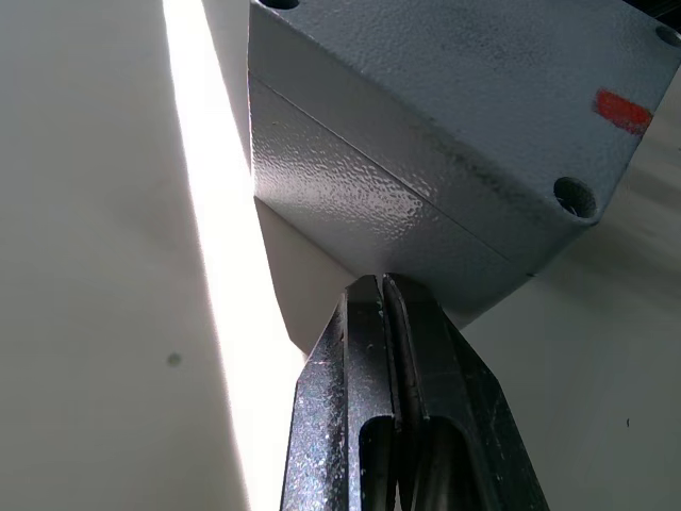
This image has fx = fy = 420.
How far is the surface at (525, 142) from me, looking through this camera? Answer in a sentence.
The surface at (525, 142) lies at roughly 6.7 cm from the camera.
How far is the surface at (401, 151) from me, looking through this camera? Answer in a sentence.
The surface at (401, 151) lies at roughly 7.2 cm from the camera.
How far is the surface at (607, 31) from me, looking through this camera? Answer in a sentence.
The surface at (607, 31) lies at roughly 9.1 cm from the camera.
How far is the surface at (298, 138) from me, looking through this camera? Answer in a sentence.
The surface at (298, 138) lies at roughly 8.7 cm from the camera.
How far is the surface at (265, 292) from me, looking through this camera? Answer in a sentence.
The surface at (265, 292) lies at roughly 10.8 cm from the camera.
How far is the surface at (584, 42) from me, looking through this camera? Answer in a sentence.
The surface at (584, 42) lies at roughly 8.7 cm from the camera.
